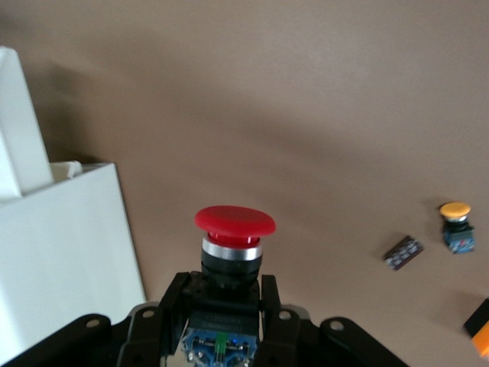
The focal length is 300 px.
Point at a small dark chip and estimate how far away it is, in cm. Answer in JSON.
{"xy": [406, 250], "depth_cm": 50.2}
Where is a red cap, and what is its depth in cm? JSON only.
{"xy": [237, 227], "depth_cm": 13.6}
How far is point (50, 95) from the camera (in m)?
0.567
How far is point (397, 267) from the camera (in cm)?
51.2
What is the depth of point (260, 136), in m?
0.514
